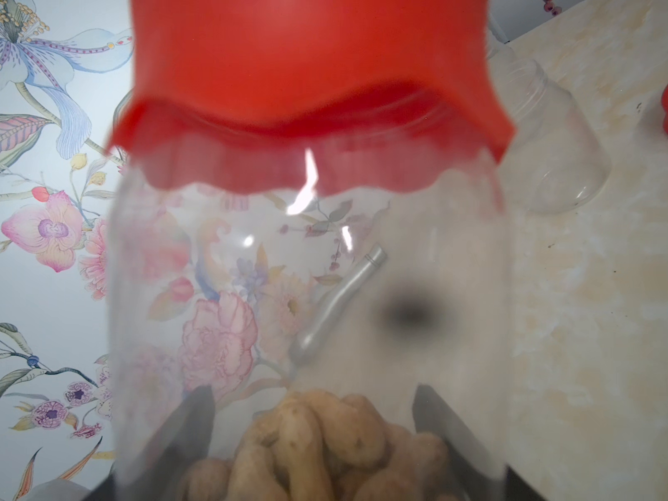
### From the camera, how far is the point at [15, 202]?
approximately 13.0 inches

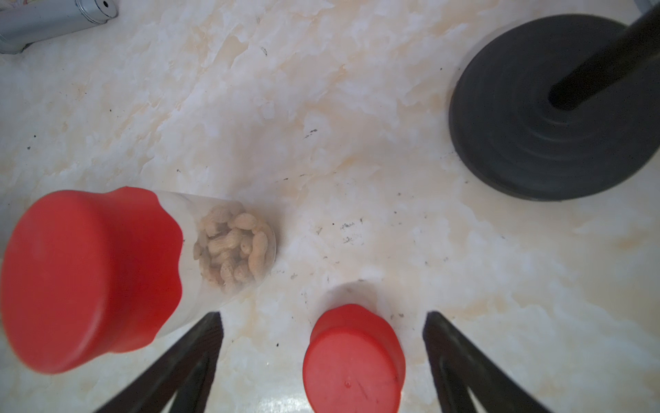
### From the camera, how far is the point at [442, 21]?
approximately 7.2 inches

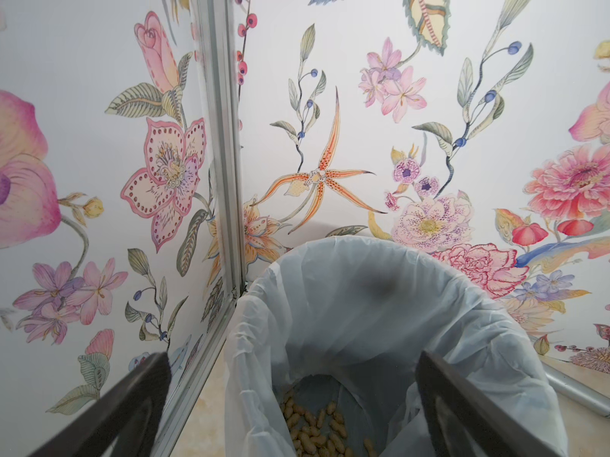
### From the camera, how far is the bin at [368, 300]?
approximately 12.7 inches

